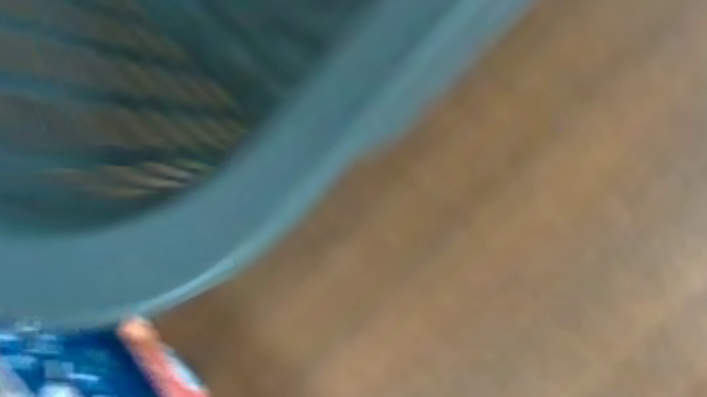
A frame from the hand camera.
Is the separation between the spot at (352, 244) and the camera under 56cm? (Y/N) Y
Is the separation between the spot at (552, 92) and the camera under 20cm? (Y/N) N
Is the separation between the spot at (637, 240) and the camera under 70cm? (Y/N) Y
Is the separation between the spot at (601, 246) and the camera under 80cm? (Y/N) Y
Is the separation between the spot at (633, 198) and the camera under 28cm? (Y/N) N
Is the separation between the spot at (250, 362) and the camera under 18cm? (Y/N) N
